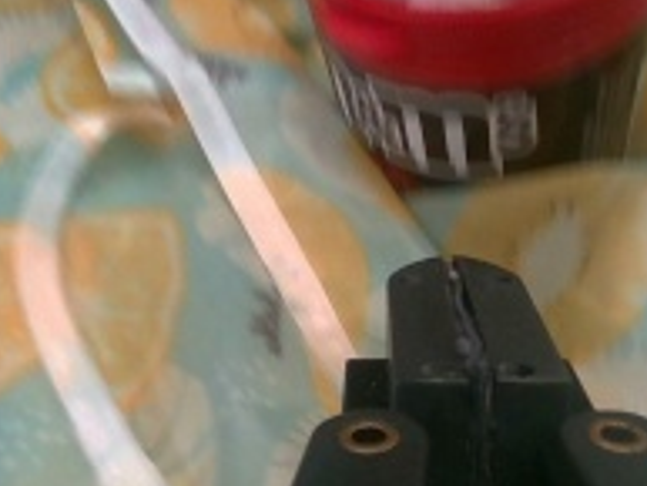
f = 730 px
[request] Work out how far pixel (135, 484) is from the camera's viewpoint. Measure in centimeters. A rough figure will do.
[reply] Depth: 11 centimetres.
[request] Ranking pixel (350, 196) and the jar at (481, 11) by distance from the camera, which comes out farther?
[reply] That would be pixel (350, 196).
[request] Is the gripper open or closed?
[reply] The gripper looks closed, with its two black jaws pressed together.
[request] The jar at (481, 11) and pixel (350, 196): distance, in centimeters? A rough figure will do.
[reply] About 5 centimetres apart.
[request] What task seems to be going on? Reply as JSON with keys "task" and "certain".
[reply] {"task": "handling a pale ribbon-like strip on a fruit-patterned cloth", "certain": false}
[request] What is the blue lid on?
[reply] The lid in view is red, not blue, and it is on a dark container with pale lettering.
